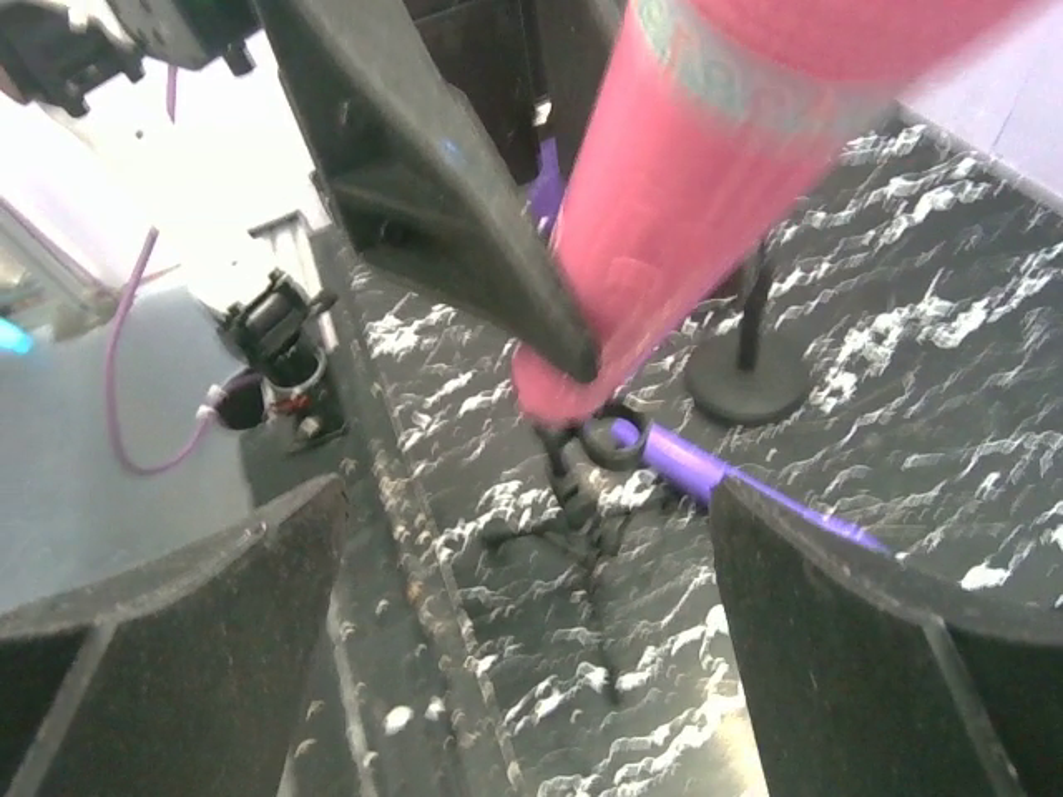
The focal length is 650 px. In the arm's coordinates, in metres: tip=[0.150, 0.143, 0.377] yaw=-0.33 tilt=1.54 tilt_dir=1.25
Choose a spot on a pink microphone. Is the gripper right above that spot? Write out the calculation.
Pink microphone: at (733, 100)
Where the gripper would land: (628, 773)
Offset right in the image ≈ 0.040 m
Offset up in the image ≈ -0.009 m, after correcting for the viewing angle (in raw pixels, the point is above the landing spot)
Image right, in the arm's axes = (cos(yaw), sin(yaw)) = (cos(-0.33), sin(-0.33)) = (0.946, -0.324)
Image up, in the arm's axes = (-sin(yaw), cos(yaw)) = (0.324, 0.946)
Move = offset right · image right + offset up · image up = 0.040 · (0.946, -0.324) + (-0.009) · (0.324, 0.946) = (0.035, -0.021) m
Target = tip + move = (0.150, 0.143) + (0.035, -0.021) = (0.185, 0.122) m
Distance to move = √(0.035² + (-0.021)²) = 0.041 m
Lined up (within 0.02 m)? 0.041 ≥ 0.02, so no
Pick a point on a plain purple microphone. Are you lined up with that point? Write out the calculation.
Plain purple microphone: at (688, 465)
Where the gripper would land: (628, 773)
Offset right in the image ≈ 0.068 m
Offset up in the image ≈ 0.211 m
Image right, in the arm's axes = (cos(yaw), sin(yaw)) = (cos(-0.33), sin(-0.33)) = (0.946, -0.324)
Image up, in the arm's axes = (-sin(yaw), cos(yaw)) = (0.324, 0.946)
Move = offset right · image right + offset up · image up = 0.068 · (0.946, -0.324) + 0.211 · (0.324, 0.946) = (0.133, 0.178) m
Target = tip + move = (0.150, 0.143) + (0.133, 0.178) = (0.283, 0.321) m
Distance to move = √(0.133² + 0.178²) = 0.222 m
Lined up (within 0.02 m)? 0.222 ≥ 0.02, so no
